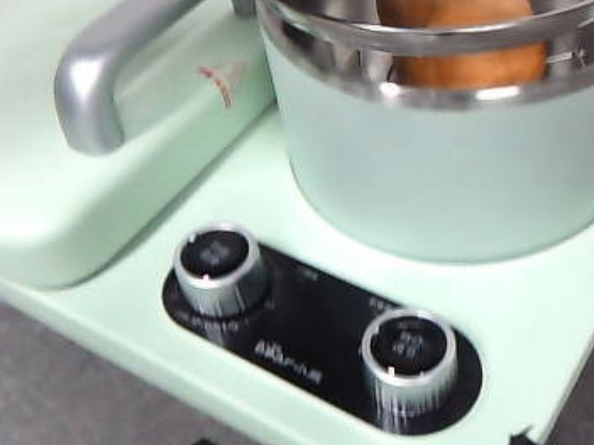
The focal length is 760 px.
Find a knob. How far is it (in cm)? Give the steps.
Position in the image: (220, 273)
Opposite edges: (205, 229), (235, 313)
Size in pixels = sqrt((235 - 205)^2 + (313 - 229)^2) = 89 px
True size: about 3.6 cm
Distance = focal length * true size / size in pixels = 760 * 3.6 / 89 = 30.7 cm
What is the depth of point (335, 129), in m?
0.277
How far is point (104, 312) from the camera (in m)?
0.305
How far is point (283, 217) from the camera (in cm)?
33.3
